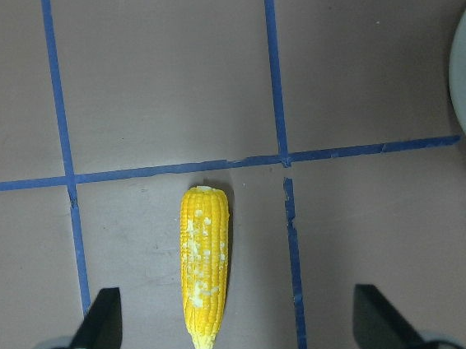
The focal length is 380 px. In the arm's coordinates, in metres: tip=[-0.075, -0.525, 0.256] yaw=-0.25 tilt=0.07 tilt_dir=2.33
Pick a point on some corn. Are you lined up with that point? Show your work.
Corn: pixel (205, 215)
Spot straight below the gripper: (230, 194)
Error right in the picture ≈ -0.026 m
Error up in the picture ≈ -0.012 m
Picture right, in the arm's axes = (cos(yaw), sin(yaw)) = (cos(-0.25), sin(-0.25)) = (0.969, -0.247)
Picture up, in the arm's axes = (-sin(yaw), cos(yaw)) = (0.247, 0.969)
Move = error right · picture right + error up · picture up = -0.026 · (0.969, -0.247) + (-0.012) · (0.247, 0.969) = (-0.028, -0.005) m
Goal = tip + move = (-0.075, -0.525) + (-0.028, -0.005) = (-0.103, -0.530) m
Length of the move = √((-0.028)² + (-0.005)²) = 0.028 m
Lined up (within 0.02 m)? 0.028 ≥ 0.02, so no
